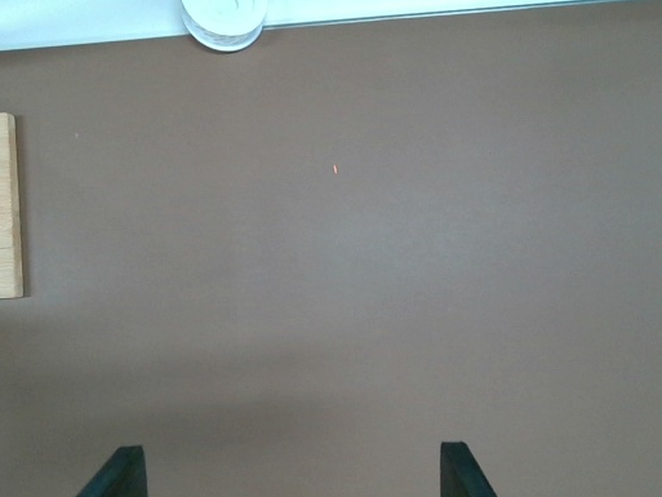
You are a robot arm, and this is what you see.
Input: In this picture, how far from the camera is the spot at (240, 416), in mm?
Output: 625 millimeters.
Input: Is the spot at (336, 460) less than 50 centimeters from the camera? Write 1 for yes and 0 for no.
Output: 0
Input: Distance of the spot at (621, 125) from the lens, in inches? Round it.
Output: 26 inches.
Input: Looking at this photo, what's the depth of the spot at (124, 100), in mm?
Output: 652 millimeters.
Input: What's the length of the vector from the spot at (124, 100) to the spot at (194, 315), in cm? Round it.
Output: 29 centimeters.
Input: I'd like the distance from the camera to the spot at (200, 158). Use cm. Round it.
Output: 65 centimeters.
